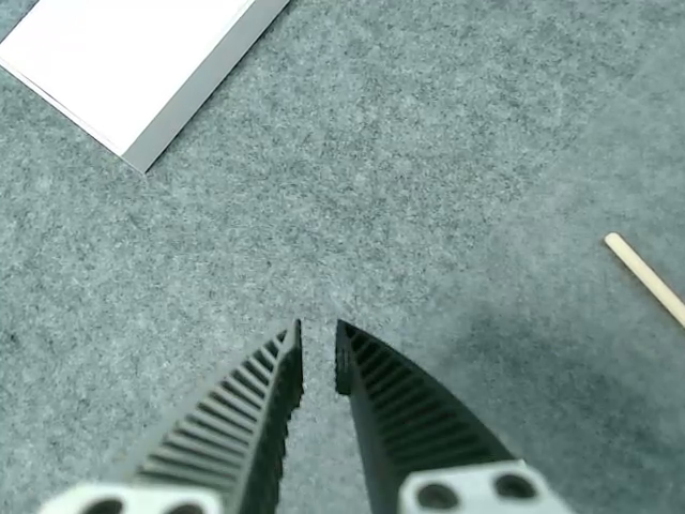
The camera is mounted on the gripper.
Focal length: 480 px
Operator: How much distance lies between the spot at pixel (432, 161) and the white board at (130, 64), point to point? No need to be exact.
Robot: 16 cm
Operator: Is the white board at (130, 64) more distant from the camera than 40 cm?
Robot: no
Operator: If I'm looking through this camera, how far away is the spot at pixel (385, 50)? No need to be exact.
Robot: 25 cm
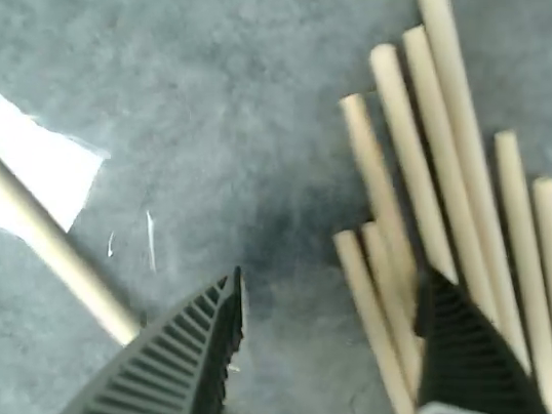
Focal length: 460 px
Operator: How much distance lies between the spot at pixel (270, 176) and the spot at pixel (479, 94), point to point? No need to be exact.
Robot: 5 cm
Operator: Is the loose chopstick at (42, 239) more distant from the camera than 20 cm?
Robot: no
Operator: If I'm looking through this camera, how far away is the spot at pixel (267, 348)? No need to be exact.
Robot: 13 cm
